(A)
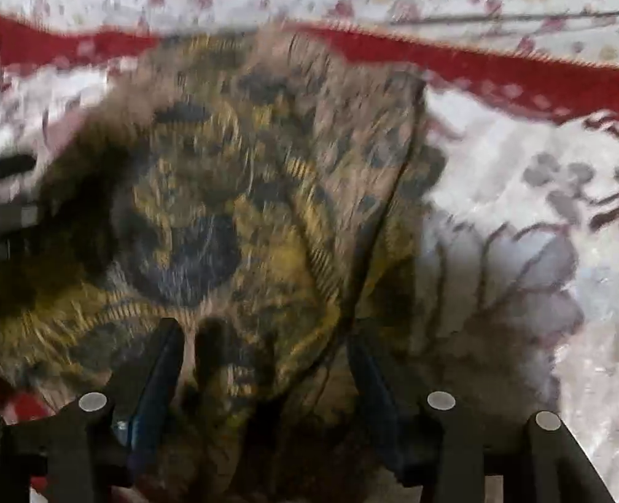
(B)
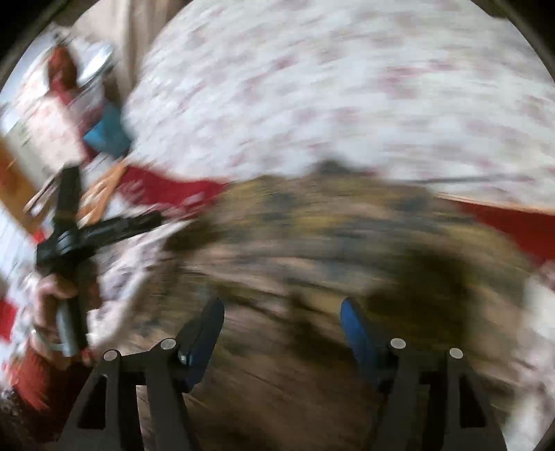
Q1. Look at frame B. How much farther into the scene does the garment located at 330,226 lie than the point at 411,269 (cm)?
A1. About 7.8 centimeters

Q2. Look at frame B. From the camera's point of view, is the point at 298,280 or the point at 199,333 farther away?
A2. The point at 298,280

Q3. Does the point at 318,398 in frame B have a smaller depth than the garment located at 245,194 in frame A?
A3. Yes

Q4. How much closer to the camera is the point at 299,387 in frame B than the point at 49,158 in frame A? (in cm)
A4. 11.9 centimeters

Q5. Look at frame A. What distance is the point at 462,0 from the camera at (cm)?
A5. About 33.1 centimeters

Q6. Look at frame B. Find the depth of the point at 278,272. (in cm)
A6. About 20.0 centimeters

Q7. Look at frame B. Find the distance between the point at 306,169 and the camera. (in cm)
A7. About 32.5 centimeters

